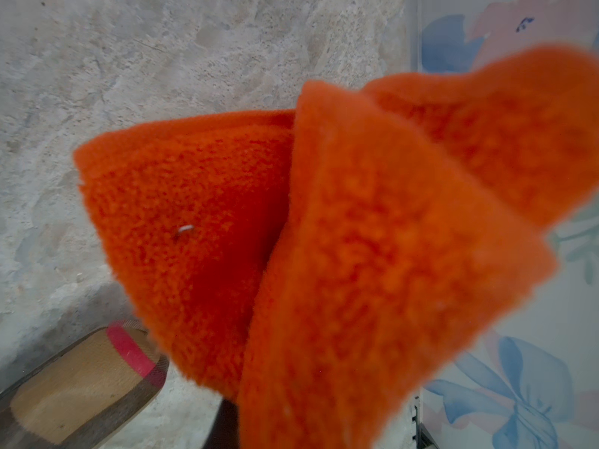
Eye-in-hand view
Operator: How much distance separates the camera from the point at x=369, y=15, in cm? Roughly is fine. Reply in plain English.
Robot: The point at x=369, y=15 appears at a camera distance of 22 cm.
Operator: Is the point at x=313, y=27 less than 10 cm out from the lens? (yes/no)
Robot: No.
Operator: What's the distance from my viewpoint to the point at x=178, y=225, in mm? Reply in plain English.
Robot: Relative to the camera, the point at x=178, y=225 sits at a depth of 67 mm.
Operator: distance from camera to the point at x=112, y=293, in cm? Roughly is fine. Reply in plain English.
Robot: The distance from the camera to the point at x=112, y=293 is 17 cm.
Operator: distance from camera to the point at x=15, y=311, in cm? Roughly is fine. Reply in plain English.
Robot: The point at x=15, y=311 lies at roughly 14 cm from the camera.
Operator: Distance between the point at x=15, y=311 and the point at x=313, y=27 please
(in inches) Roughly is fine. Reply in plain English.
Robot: As the crow flies, the point at x=15, y=311 to the point at x=313, y=27 is 11 in.
